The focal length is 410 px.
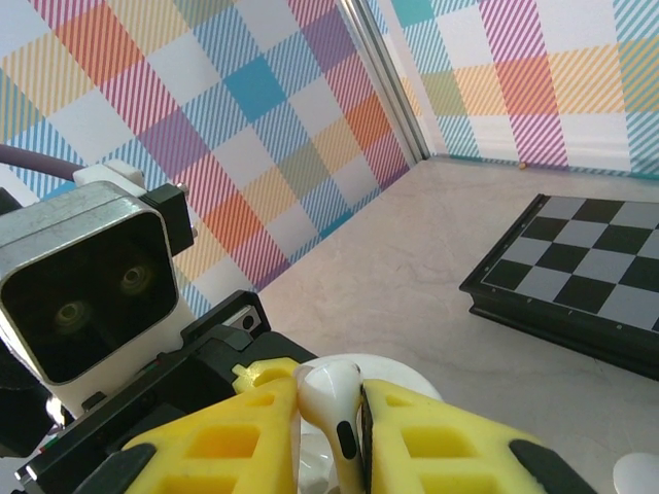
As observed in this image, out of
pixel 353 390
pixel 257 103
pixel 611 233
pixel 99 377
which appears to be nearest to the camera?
pixel 353 390

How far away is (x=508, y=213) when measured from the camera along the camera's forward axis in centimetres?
58.9

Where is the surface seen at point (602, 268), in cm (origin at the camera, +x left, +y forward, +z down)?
(-27.0, 38.8, 1.9)

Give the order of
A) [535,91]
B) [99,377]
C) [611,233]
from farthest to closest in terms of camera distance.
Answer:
1. [535,91]
2. [611,233]
3. [99,377]

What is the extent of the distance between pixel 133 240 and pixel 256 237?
700 millimetres

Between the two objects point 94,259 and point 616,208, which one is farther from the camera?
point 616,208

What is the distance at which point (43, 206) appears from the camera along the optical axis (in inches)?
4.06

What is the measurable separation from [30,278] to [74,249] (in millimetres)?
11

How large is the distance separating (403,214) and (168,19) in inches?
19.78

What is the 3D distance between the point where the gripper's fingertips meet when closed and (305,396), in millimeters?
8

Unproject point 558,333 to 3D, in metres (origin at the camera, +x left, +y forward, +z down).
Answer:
(-0.228, 0.392, 0.083)

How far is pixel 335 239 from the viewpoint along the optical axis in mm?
779

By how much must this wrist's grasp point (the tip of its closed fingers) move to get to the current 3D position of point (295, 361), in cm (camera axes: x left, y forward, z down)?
(1.1, 4.1, 0.2)

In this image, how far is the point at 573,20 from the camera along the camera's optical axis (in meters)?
0.484

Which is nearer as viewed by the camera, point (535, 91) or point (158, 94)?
point (535, 91)

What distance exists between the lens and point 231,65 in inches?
27.44

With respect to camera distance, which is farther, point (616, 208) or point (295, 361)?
point (616, 208)

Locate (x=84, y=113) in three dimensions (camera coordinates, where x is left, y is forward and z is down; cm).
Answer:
(37.1, 62.1, -20.9)

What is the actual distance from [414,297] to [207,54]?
523 millimetres

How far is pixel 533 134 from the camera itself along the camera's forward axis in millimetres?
637

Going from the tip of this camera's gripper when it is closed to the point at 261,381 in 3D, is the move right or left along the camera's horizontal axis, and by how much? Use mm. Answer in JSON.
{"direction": "left", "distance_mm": 22}

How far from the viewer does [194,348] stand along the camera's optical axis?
0.142 metres

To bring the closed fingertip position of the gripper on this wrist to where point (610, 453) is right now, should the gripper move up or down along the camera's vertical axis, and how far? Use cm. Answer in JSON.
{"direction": "down", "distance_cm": 12.3}

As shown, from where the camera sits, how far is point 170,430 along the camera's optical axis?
0.068 m

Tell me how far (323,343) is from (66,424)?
0.419 metres

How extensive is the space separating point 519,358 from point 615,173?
34.0 centimetres

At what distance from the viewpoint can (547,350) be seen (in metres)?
0.397
